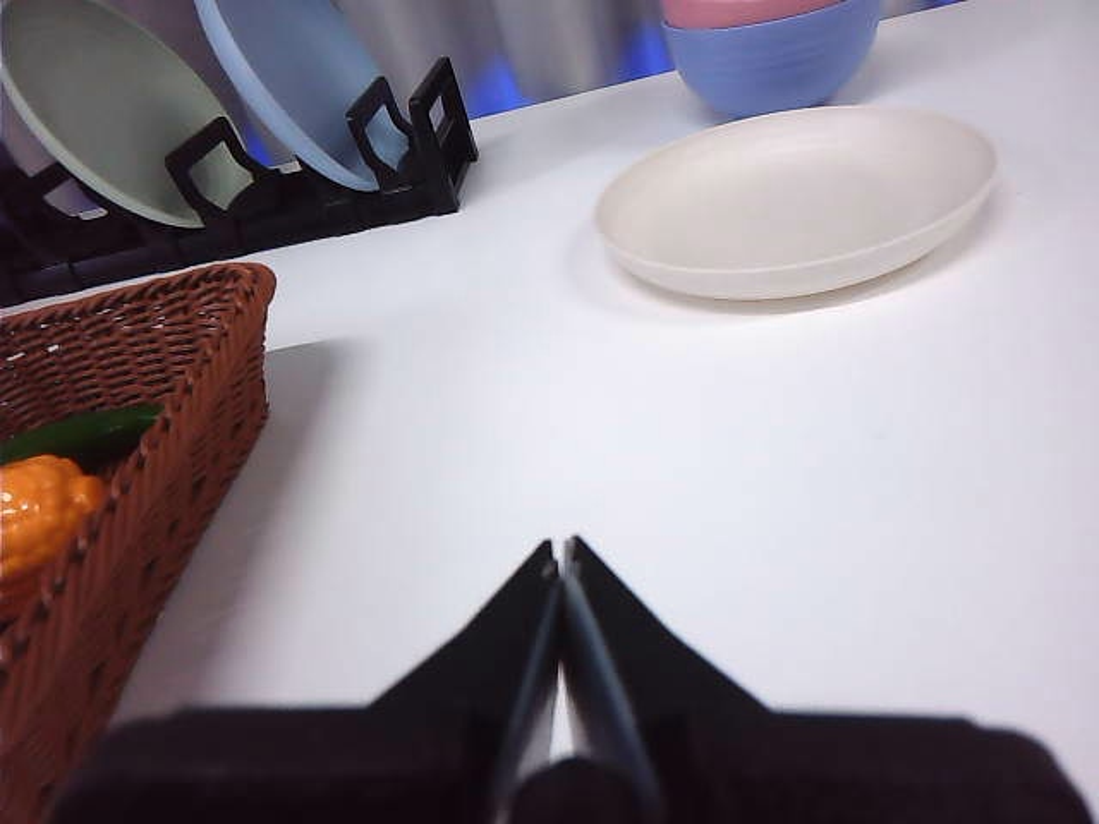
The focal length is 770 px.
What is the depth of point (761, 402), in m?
0.311
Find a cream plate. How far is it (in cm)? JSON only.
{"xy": [799, 196], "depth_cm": 44.1}
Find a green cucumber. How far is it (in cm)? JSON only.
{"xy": [85, 431], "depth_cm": 34.1}
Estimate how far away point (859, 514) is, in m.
0.254
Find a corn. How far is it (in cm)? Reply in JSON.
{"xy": [38, 502], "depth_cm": 26.5}
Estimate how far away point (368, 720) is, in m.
0.057
